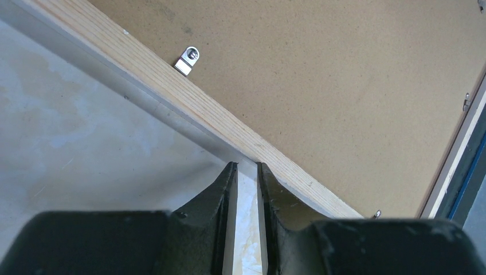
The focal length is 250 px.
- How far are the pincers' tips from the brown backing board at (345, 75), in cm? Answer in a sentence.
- The brown backing board at (345, 75) lies roughly 11.1 centimeters from the fingertips.
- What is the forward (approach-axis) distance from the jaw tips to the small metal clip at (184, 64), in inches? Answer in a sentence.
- Depth-wise, along the approach, the small metal clip at (184, 64) lies in front of the fingers by 1.2 inches.
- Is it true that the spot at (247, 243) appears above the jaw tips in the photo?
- No.
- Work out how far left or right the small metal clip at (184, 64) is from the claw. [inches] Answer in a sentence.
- The TCP must translate sideways to align with the small metal clip at (184, 64), by 1.3 inches to the left.
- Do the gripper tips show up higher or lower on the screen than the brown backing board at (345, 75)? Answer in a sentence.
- The gripper tips are lower in the shot.
